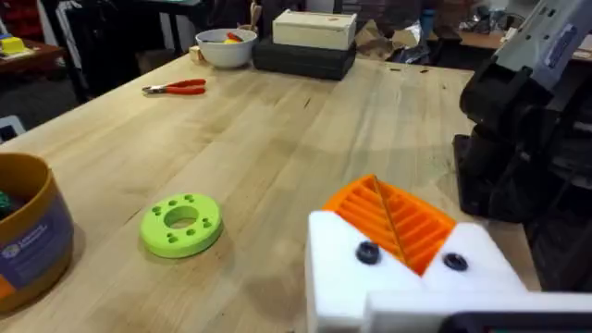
The depth of the bucket at <27, 235> is twenty-eight centimetres.
The depth of the surface at <38, 140> is fifty-six centimetres.
The depth of the surface at <58, 311> is thirty-one centimetres.
The depth of the surface at <176, 319> is thirty centimetres.
The depth of the surface at <351, 129> is sixty centimetres.
